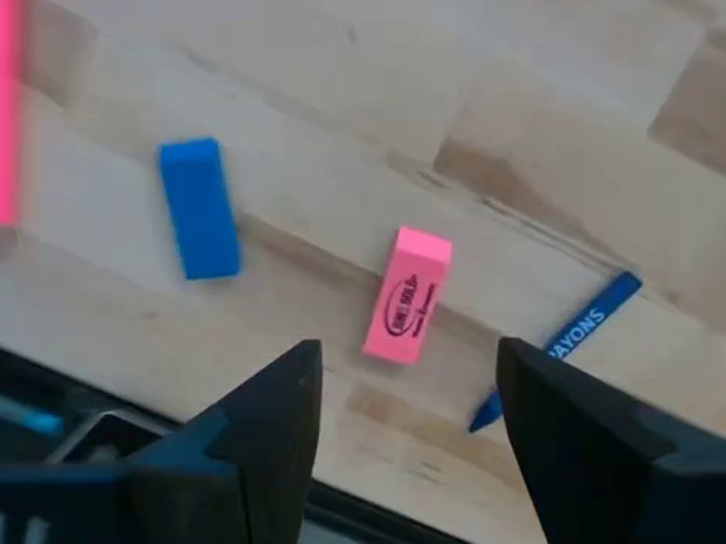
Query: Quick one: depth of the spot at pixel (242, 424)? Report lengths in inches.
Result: 2.7 in from the camera.
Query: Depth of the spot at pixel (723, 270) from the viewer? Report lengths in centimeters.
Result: I'd estimate 18.8 cm.
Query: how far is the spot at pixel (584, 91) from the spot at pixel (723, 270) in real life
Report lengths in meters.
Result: Roughly 0.088 m.
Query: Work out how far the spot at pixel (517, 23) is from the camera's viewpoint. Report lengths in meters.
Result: Close to 0.168 m.
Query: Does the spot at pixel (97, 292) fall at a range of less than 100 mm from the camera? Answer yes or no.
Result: No
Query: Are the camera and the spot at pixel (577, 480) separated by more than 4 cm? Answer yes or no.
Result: Yes
